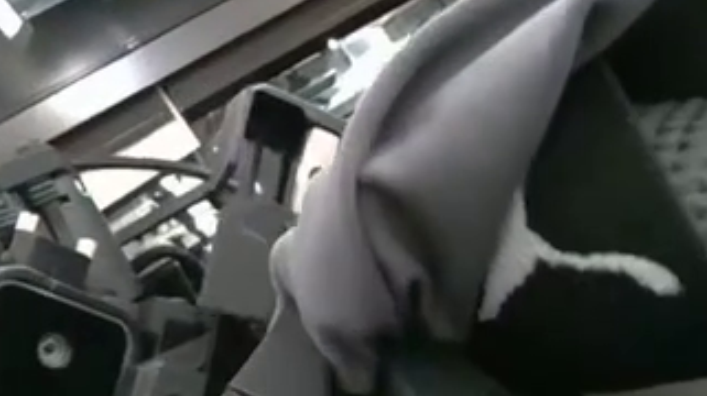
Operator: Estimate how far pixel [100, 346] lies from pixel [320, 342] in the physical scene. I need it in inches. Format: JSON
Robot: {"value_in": 4.5}
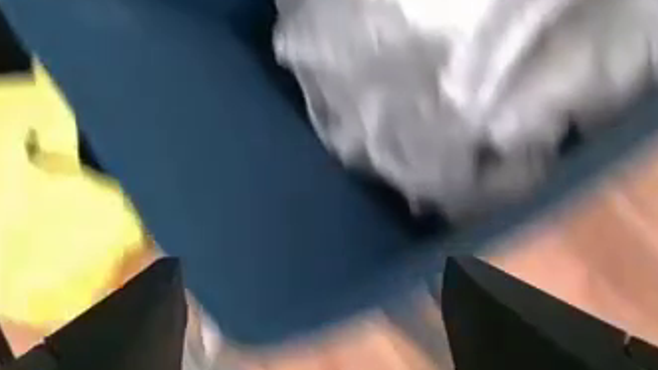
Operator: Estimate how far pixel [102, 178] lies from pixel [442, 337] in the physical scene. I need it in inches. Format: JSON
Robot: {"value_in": 11.3}
